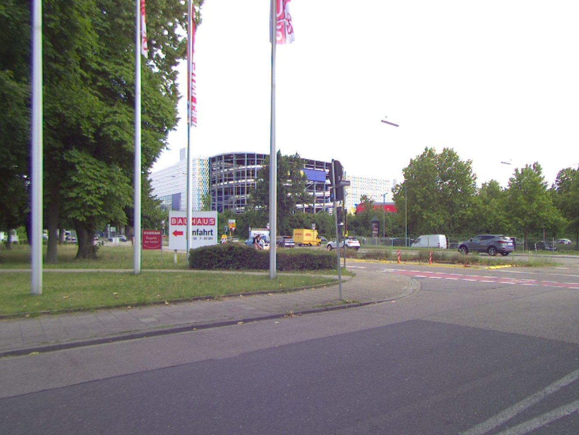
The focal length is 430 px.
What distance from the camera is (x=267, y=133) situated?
42.9ft

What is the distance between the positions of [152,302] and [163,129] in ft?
46.8

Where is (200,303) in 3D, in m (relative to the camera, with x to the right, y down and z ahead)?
(-1.89, 1.75, 9.19)

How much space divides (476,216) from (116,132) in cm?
6154

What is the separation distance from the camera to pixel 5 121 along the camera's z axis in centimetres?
1441

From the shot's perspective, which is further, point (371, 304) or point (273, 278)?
point (273, 278)

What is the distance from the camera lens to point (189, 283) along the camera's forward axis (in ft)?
36.0

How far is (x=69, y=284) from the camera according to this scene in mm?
10559

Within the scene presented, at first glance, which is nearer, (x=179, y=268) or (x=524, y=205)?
(x=179, y=268)

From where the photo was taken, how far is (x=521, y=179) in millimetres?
66884

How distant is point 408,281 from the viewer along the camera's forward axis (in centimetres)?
1392

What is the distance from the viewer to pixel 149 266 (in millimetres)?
16065

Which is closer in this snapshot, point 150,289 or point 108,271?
point 150,289

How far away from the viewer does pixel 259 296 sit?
10071mm

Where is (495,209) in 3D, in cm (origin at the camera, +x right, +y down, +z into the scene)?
(3483, -127, 7201)

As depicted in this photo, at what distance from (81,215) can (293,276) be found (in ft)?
32.1

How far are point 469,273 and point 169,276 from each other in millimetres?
10965

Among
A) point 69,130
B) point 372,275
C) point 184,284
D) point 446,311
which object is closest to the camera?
point 446,311

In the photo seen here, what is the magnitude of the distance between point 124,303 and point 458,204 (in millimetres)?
70443

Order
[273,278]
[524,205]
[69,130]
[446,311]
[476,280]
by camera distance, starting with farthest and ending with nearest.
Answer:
[524,205] → [69,130] → [476,280] → [273,278] → [446,311]

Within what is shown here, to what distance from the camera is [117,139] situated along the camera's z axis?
21.2 metres

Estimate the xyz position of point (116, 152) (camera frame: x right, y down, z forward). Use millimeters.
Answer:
(-7714, -2766, 19618)

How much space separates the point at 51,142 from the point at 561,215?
232 feet
